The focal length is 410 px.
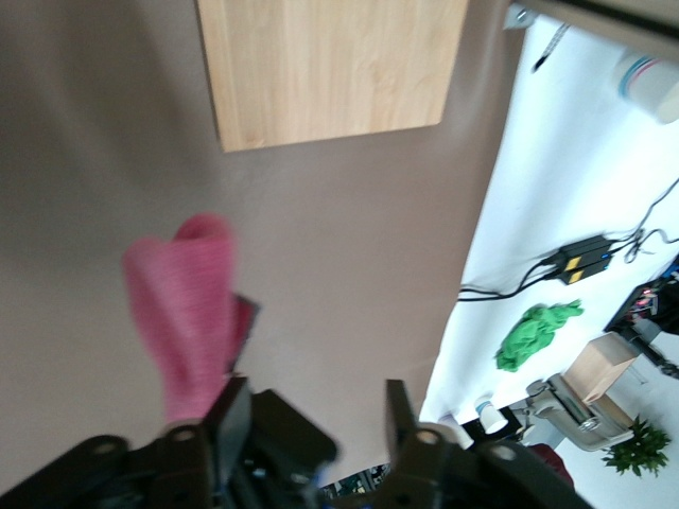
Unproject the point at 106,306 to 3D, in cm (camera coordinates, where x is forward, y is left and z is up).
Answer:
(45.9, 26.5, -5.4)

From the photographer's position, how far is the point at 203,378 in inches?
7.80

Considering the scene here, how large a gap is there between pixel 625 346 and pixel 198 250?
133.6cm

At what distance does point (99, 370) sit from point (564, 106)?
687 millimetres

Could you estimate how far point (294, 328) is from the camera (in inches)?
24.31

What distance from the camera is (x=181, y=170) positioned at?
0.39m

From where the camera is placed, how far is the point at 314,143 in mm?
431

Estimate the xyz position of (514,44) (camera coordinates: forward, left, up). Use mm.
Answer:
(441, -185, 233)

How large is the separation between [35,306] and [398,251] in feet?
1.44

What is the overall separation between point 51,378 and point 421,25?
1.857 ft

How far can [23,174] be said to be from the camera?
0.34 m

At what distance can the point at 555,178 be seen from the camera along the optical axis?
0.63 meters

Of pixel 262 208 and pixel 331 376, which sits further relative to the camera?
pixel 331 376

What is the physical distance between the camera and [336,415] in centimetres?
86.6

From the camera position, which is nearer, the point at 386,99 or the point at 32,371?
the point at 386,99

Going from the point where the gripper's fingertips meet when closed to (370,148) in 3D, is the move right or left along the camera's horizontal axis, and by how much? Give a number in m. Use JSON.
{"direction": "right", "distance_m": 0.042}

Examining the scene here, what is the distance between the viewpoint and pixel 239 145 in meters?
0.40

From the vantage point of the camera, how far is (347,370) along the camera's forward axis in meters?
0.76

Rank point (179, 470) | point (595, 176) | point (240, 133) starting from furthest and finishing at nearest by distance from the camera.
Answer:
1. point (595, 176)
2. point (240, 133)
3. point (179, 470)

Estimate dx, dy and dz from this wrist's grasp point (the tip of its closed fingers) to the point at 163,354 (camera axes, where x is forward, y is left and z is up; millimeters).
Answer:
(34, 76, 16)

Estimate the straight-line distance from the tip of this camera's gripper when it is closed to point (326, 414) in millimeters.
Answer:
730

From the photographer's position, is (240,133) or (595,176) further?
(595,176)

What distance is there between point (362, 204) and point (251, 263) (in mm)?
154

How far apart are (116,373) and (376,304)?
0.38 metres

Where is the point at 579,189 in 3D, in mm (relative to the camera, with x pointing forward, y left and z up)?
(669, -388, 114)

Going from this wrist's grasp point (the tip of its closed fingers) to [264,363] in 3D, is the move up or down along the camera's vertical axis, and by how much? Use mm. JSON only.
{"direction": "down", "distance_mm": 102}

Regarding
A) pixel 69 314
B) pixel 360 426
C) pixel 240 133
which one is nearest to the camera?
pixel 240 133
